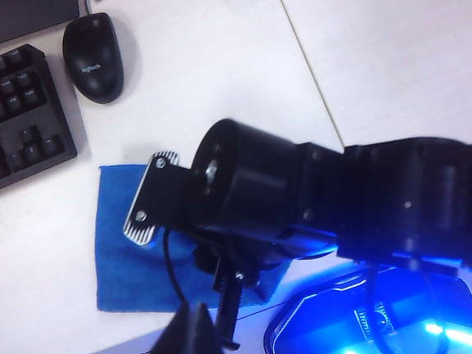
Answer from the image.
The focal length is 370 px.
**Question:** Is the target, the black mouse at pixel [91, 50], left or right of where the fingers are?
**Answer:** Left.

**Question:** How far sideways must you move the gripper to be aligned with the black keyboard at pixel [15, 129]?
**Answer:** 22.6 cm to the left.

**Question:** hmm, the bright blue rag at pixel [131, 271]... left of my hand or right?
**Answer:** Left.

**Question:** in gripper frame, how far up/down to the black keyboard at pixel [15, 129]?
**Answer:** 8.8 cm down.

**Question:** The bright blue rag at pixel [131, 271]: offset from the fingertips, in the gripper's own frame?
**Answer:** 9.6 cm to the left, 21.0 cm down, 21.6 cm forward.

